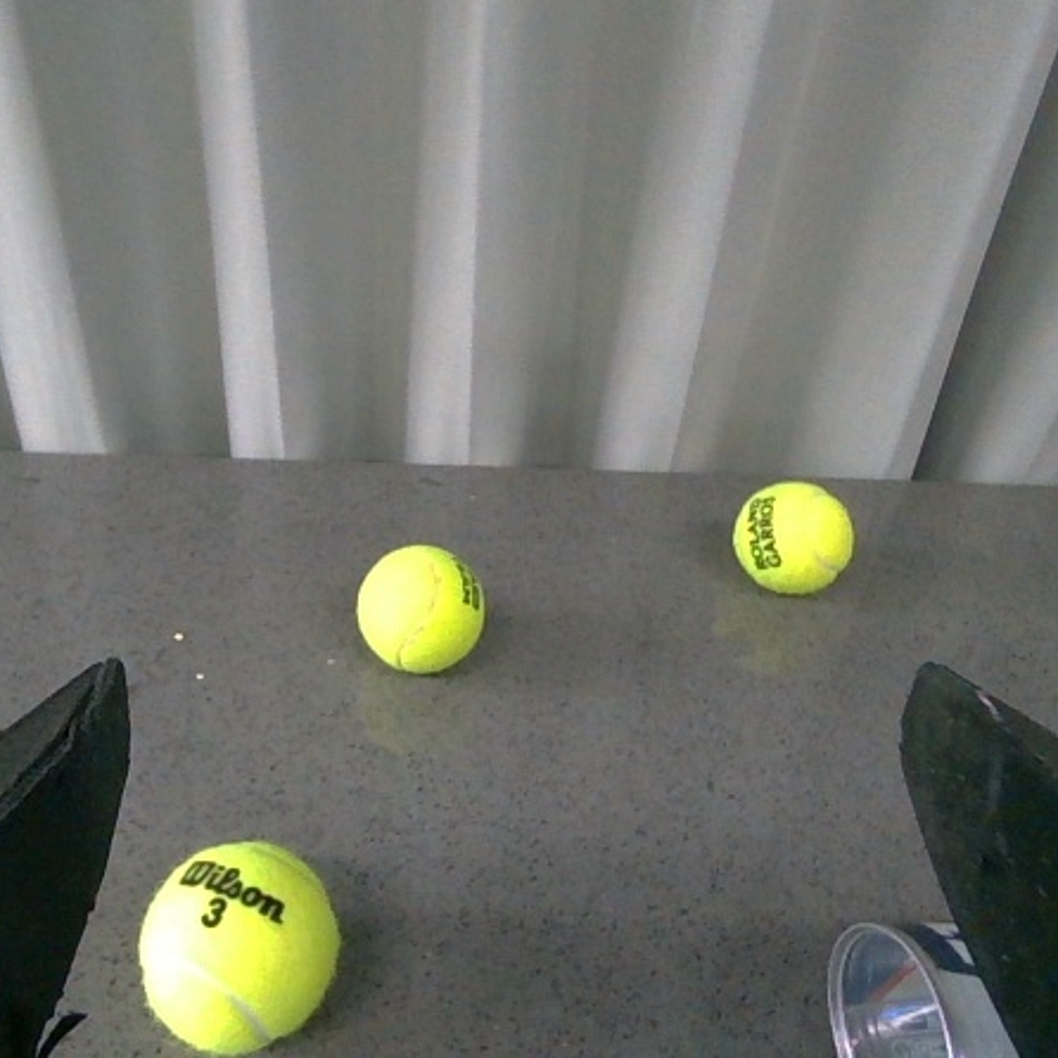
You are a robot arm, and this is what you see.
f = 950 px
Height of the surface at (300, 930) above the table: 53 millimeters
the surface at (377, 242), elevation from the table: 161 millimeters
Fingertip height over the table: 277 millimeters
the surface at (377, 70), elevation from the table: 271 millimeters
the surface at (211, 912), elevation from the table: 61 millimeters
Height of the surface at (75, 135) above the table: 224 millimeters
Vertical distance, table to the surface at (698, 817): 0 millimeters
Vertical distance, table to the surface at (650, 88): 270 millimeters
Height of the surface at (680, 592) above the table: 0 millimeters
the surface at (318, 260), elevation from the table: 150 millimeters
